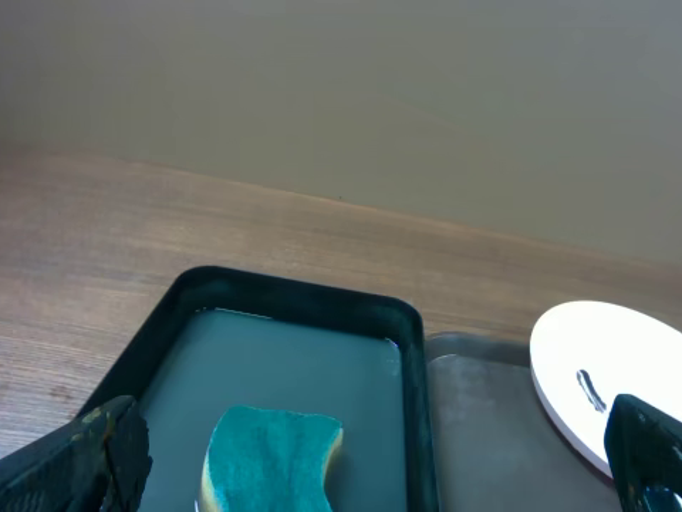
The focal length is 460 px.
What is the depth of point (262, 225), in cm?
52.7
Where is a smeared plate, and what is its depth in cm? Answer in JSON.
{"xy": [640, 377], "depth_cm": 38.5}
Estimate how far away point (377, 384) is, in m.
0.338
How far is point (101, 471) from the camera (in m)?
0.081
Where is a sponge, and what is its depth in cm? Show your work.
Position in the image: (272, 454)
Edges: (205, 457), (329, 468)
Apparent size = √((329 − 205)² + (468 − 457)²) = 124 px
True size ≈ 6.4 cm
Depth = focal length × true size / apparent size = 460 × 6.4 / 124 = 23.7 cm
